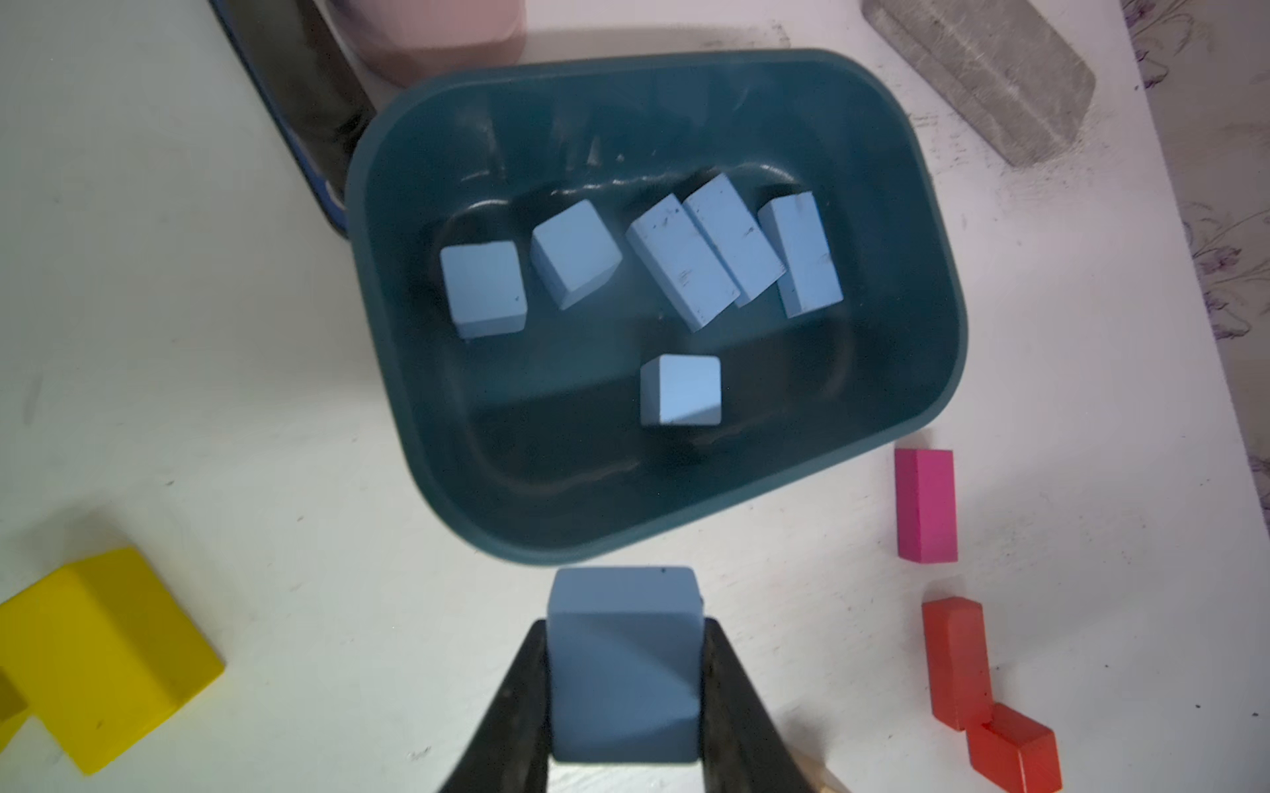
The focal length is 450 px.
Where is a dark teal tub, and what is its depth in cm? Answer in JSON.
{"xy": [915, 288], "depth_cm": 22.6}
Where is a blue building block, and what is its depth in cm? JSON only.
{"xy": [624, 677], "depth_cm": 8.4}
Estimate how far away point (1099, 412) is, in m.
0.319
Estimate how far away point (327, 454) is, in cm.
19.0
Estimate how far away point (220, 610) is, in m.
0.175
